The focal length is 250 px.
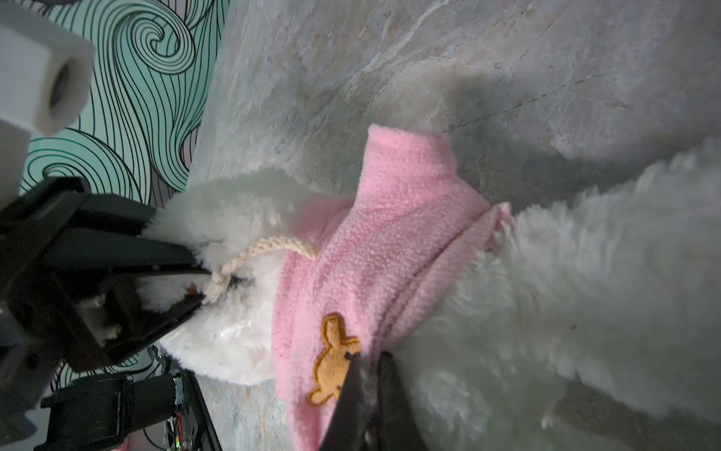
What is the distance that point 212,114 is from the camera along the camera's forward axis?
0.50 meters

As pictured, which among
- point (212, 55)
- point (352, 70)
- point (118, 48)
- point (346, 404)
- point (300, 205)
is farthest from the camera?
point (212, 55)

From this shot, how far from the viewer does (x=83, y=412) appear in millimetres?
318

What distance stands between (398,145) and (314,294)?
0.232 feet

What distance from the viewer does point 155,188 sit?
1.859 feet

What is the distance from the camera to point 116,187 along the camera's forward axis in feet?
1.72

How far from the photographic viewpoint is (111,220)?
0.12 m

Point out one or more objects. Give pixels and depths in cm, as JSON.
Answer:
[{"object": "pink shirt", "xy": [389, 234], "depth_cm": 10.3}]

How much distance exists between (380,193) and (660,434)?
14.5 cm

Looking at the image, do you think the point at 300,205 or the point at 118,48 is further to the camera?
the point at 118,48

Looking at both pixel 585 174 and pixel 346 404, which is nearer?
pixel 346 404

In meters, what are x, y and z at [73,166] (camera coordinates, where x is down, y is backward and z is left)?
(-0.097, -0.475, 0.558)

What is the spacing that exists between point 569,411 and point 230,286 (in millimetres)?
177

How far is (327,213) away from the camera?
5.32 inches

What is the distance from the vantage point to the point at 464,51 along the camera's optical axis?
17.6 centimetres

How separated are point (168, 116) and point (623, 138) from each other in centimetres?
72.0

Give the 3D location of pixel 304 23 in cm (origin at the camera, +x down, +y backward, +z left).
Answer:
(-23.3, -31.8, 8.3)

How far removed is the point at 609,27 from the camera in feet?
0.42
